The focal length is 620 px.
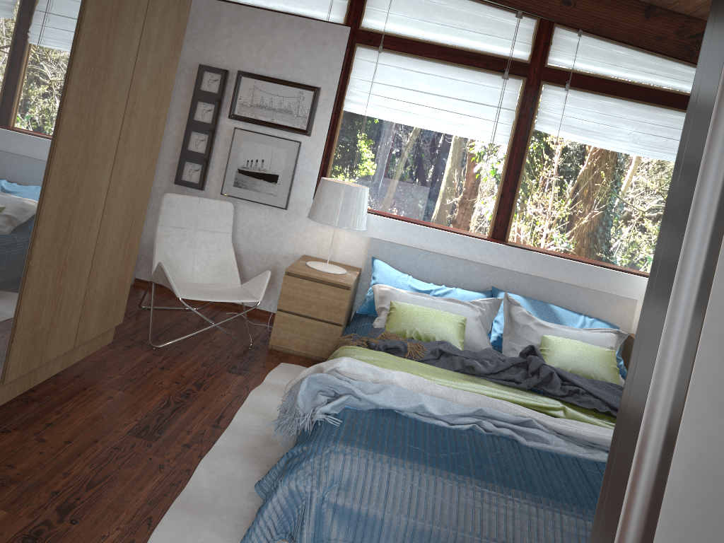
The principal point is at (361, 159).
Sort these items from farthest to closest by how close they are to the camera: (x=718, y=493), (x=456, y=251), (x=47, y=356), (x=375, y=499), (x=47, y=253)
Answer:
(x=456, y=251)
(x=47, y=356)
(x=47, y=253)
(x=375, y=499)
(x=718, y=493)

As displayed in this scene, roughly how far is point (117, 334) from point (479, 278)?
2.36m

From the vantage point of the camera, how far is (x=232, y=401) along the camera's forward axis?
119 inches

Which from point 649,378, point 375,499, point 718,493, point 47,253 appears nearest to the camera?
point 718,493

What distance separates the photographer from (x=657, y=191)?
14.3ft

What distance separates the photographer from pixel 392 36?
455 centimetres

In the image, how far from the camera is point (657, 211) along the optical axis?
4365mm

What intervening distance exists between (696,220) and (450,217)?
4.15m

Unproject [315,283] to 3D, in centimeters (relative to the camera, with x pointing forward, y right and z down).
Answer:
(382, -29, 76)

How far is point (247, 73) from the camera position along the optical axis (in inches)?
176

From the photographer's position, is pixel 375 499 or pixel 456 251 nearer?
pixel 375 499

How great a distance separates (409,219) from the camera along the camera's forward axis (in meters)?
4.52

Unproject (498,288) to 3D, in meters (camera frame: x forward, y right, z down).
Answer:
(4.29, 0.95, 0.89)

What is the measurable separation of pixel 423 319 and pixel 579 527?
161cm

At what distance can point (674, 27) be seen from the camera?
4395mm

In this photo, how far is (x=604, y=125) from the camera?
4.37 m

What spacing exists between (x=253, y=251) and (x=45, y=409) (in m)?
2.04

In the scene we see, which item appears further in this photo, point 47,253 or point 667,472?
point 47,253

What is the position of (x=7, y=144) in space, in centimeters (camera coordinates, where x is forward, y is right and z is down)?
(198, -114, -5)

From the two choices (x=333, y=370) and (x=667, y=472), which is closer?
(x=667, y=472)

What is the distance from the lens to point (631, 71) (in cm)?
437

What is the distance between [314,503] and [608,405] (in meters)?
1.61

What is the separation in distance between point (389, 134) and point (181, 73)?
1610mm
